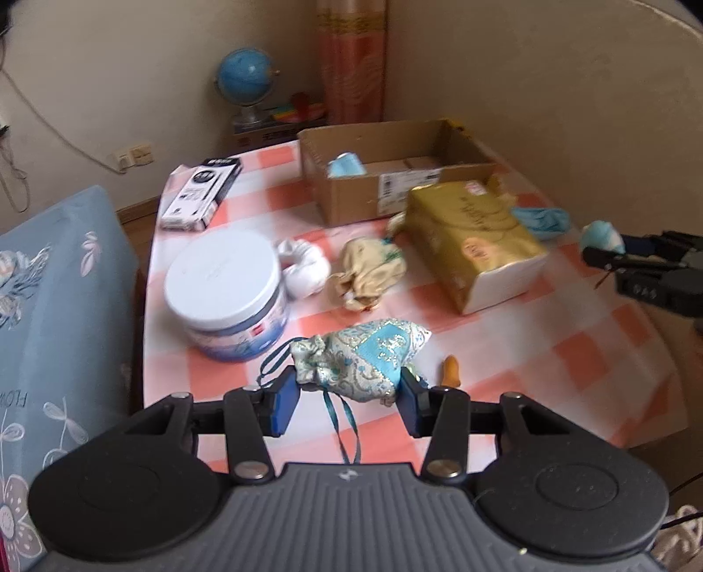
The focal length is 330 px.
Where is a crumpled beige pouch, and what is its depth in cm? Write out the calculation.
Position in the image: (369, 273)
Opposite edges: (341, 250), (387, 291)
Apparent span = √((387 − 341)² + (291 − 250)²) = 62 px
True span ≈ 6.0 cm
Depth = focal length × true span / apparent span = 330 × 6.0 / 62 = 31.9 cm
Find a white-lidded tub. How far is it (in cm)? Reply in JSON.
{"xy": [226, 286], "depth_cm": 23.8}
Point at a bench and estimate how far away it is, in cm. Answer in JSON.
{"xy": [593, 352], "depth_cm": 26.6}
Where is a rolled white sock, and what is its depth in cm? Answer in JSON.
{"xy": [306, 269], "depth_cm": 28.9}
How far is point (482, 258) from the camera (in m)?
0.265
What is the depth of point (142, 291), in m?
0.871
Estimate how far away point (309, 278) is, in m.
0.288
